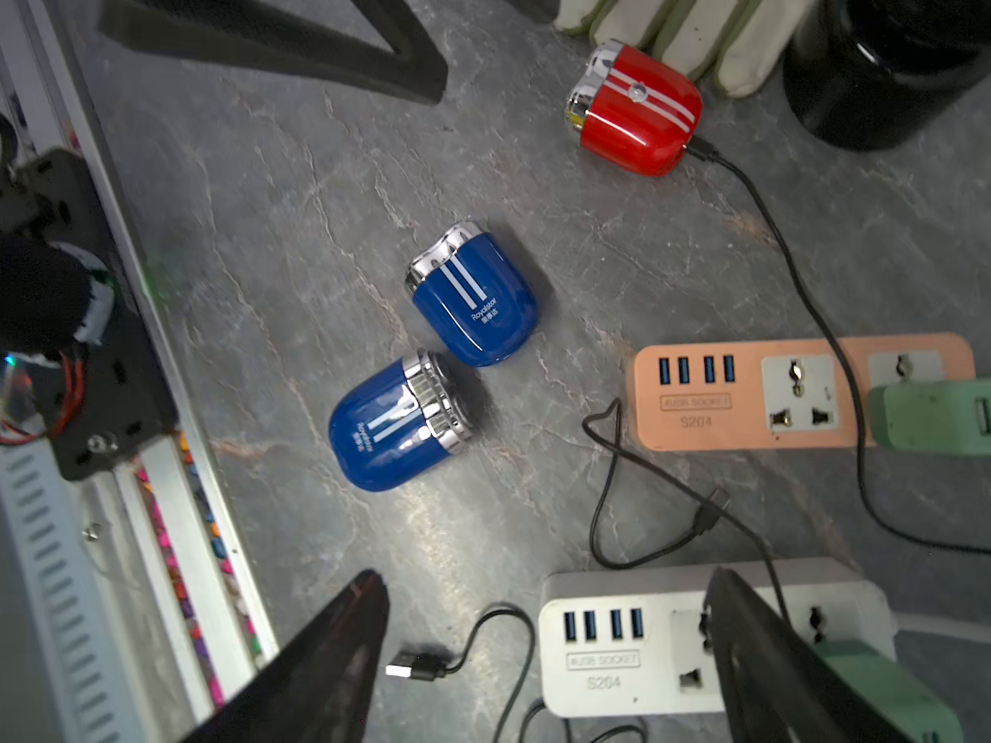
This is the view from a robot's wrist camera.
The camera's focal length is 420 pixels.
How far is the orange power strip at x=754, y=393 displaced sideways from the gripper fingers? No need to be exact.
Roughly 0.10 meters to the right for the orange power strip at x=754, y=393.
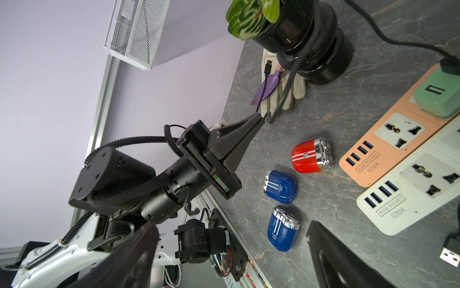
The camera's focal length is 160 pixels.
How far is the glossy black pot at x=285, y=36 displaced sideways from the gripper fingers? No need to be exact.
Roughly 0.08 meters to the right for the glossy black pot at x=285, y=36.
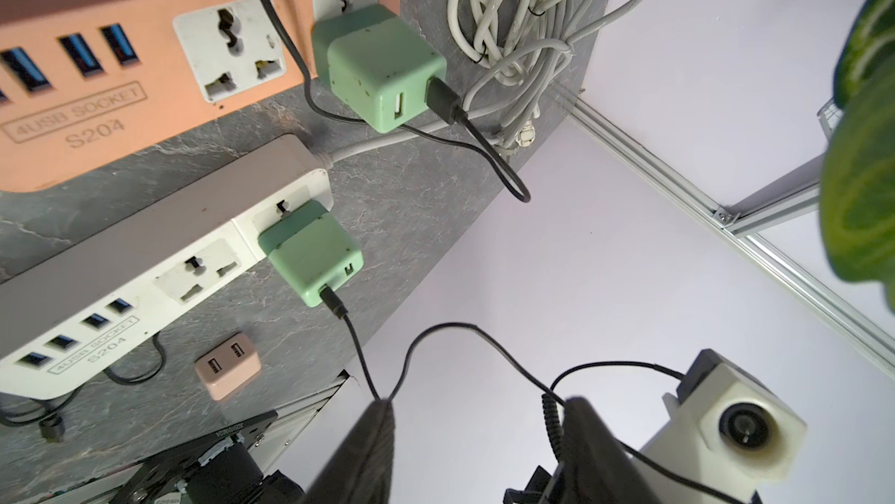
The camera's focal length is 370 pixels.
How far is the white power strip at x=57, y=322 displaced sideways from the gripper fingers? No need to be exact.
Roughly 0.17 meters to the left for the white power strip at x=57, y=322.
